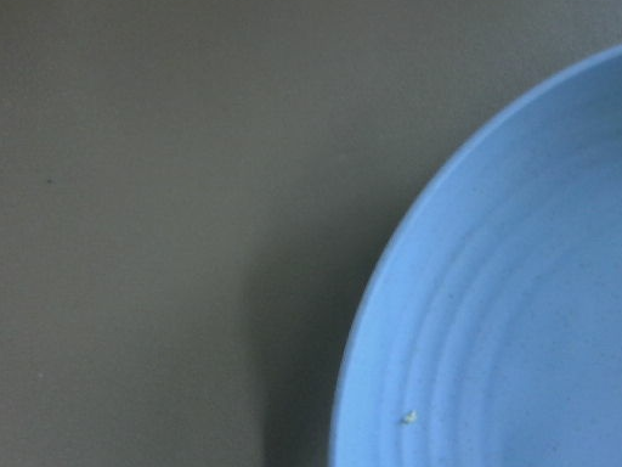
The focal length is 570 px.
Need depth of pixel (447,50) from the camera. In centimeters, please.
16.9
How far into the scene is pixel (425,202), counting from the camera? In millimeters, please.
142
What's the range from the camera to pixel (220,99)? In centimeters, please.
16.7
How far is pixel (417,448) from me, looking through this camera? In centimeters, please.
15.9
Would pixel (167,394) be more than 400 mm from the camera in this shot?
No
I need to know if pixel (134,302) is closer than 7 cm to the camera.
No
